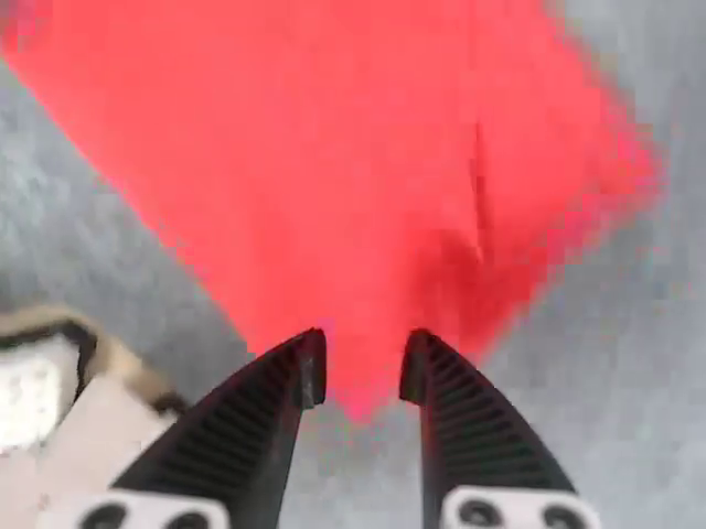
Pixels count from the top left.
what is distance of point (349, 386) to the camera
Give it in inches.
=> Approximately 9.0 inches.
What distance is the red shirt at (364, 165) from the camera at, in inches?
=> About 7.4 inches.
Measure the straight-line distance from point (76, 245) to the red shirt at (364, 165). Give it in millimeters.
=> About 117 millimeters.
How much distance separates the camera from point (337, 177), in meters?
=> Roughly 0.188 meters.
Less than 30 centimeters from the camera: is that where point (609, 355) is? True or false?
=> true
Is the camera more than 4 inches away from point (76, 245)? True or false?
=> true
